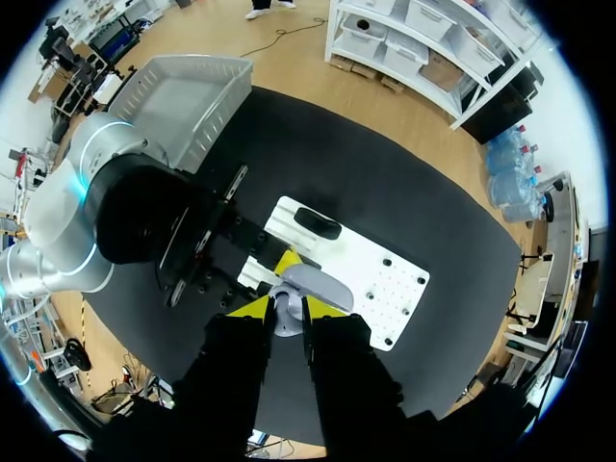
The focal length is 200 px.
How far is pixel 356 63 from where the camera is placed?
1145 mm

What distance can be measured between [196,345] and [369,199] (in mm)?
402

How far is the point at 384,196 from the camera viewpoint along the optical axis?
1.056ft

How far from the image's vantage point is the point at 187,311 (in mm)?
300

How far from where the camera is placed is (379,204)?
0.32 m

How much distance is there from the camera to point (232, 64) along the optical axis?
0.942 ft

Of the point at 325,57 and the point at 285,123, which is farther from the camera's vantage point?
the point at 325,57

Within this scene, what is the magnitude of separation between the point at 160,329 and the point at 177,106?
0.48m

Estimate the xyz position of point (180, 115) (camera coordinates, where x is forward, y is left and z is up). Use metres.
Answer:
(0.350, 0.254, 0.240)

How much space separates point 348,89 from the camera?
1.17 meters

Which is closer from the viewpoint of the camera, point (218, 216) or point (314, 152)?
point (218, 216)

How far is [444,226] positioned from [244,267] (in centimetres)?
36.8

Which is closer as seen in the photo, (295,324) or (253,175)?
(295,324)

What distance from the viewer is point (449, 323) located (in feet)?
0.95

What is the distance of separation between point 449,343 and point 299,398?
0.33 m

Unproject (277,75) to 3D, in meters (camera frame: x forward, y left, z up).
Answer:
(1.191, 0.129, 1.086)

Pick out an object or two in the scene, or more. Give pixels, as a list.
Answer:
- small lavender earbud (287, 314)

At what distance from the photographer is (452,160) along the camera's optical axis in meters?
1.10
